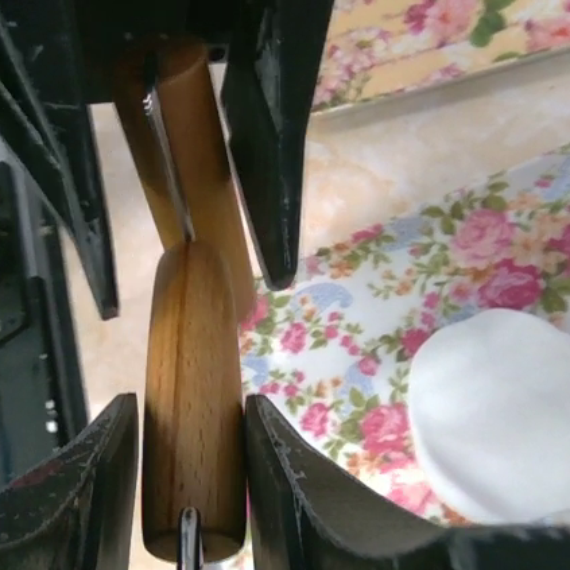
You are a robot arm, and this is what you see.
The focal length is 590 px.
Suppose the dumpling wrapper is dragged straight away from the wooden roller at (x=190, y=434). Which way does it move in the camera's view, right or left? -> right
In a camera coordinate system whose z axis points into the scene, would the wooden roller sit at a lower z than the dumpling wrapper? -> yes
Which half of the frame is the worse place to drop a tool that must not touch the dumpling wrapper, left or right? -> right
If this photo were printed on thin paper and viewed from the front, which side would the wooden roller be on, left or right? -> left
